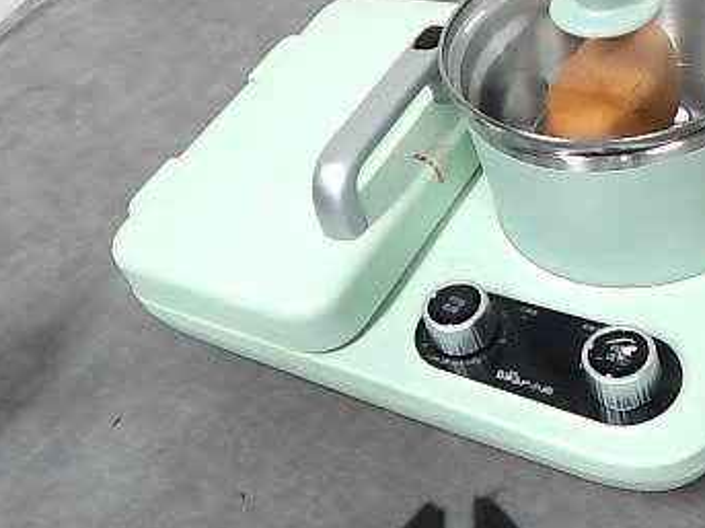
**Question:** What's the camera's distance to the flat green griddle cover located at <274, 181>?
A) 52.8 cm
B) 104.4 cm
**Answer:** A) 52.8 cm

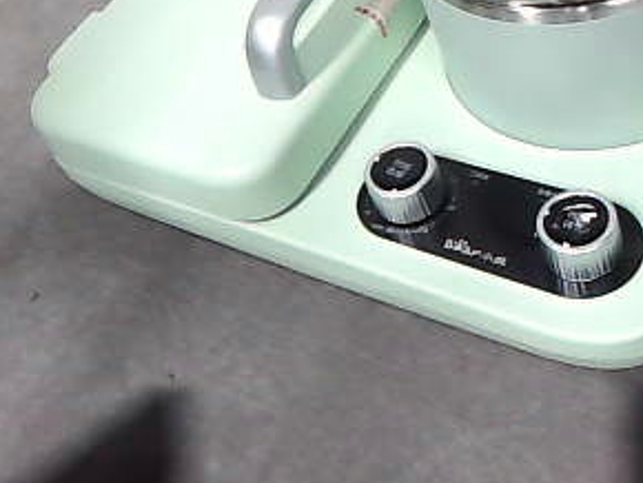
**Question:** What's the camera's distance to the small steamer located at <606, 80>?
A) 20.7 cm
B) 40.0 cm
C) 77.4 cm
**Answer:** B) 40.0 cm

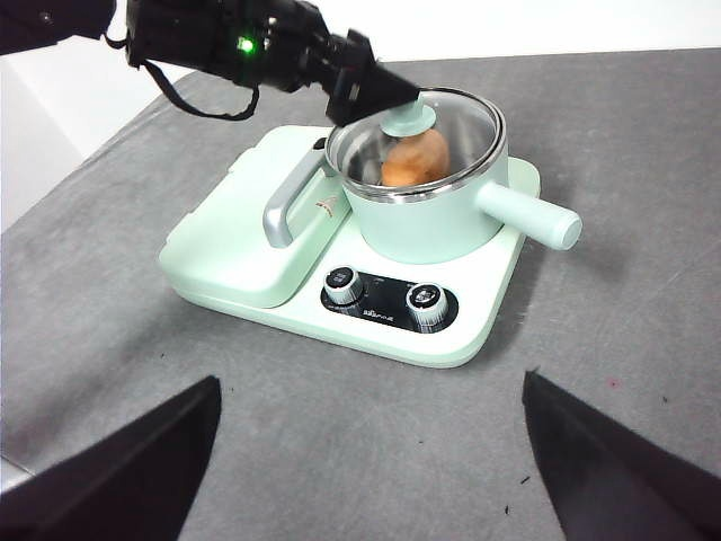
**Question:** What's the camera's distance to point <292, 415>?
A) 107.2 cm
B) 71.0 cm
C) 161.8 cm
D) 47.0 cm
**Answer:** D) 47.0 cm

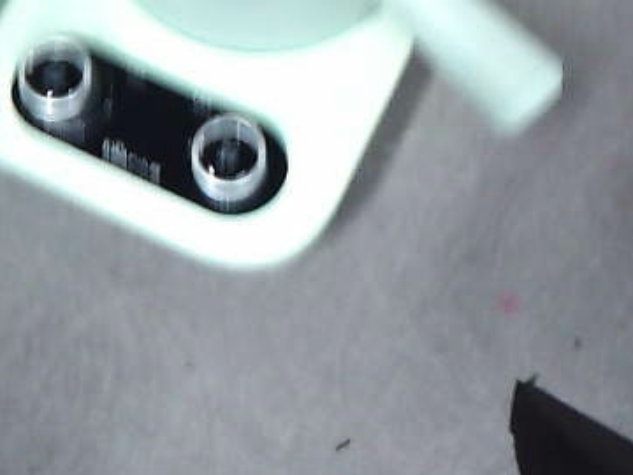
**Question:** What's the camera's distance to point <30, 53>?
A) 51.0 cm
B) 33.9 cm
**Answer:** B) 33.9 cm

